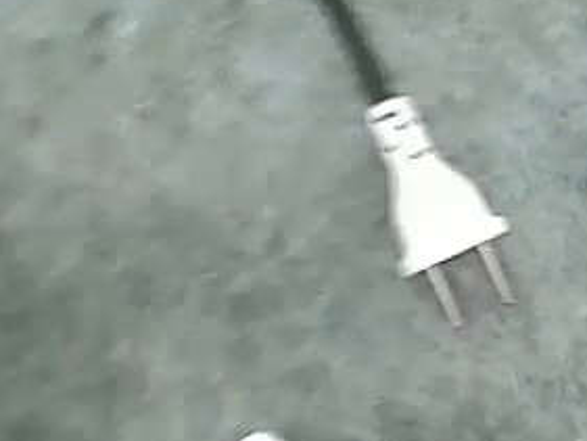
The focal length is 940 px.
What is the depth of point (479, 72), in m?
0.22
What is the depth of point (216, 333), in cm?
21.2
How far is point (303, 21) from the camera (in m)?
0.22
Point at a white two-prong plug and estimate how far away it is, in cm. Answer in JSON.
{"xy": [443, 220], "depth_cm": 20.5}
